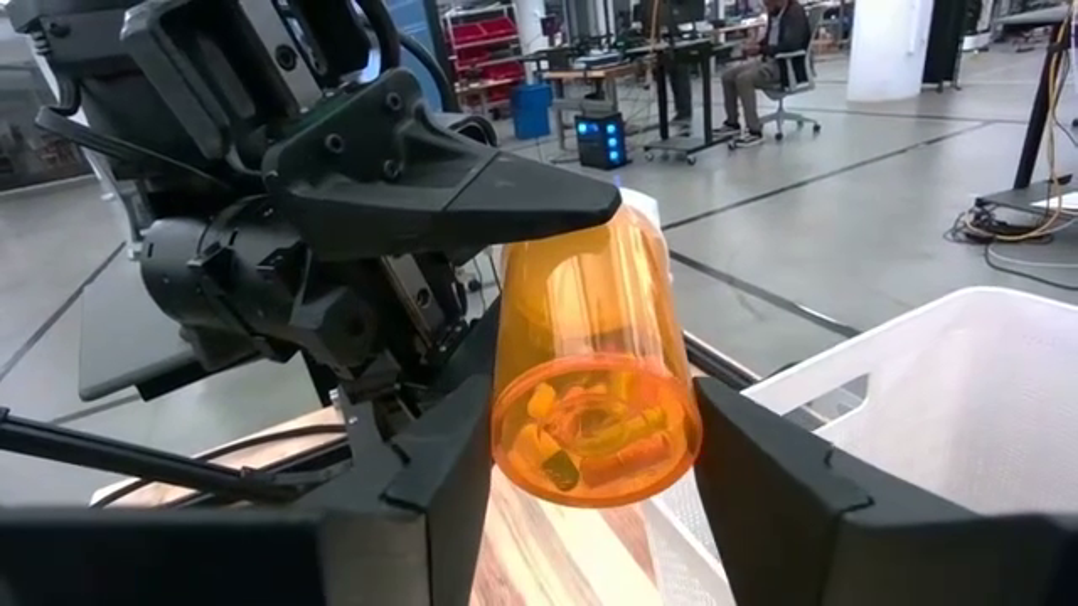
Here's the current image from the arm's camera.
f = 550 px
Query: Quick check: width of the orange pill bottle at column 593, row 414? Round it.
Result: 4 cm
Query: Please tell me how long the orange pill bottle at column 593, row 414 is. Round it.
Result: 6 cm
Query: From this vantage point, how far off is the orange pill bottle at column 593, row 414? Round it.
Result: 10 cm
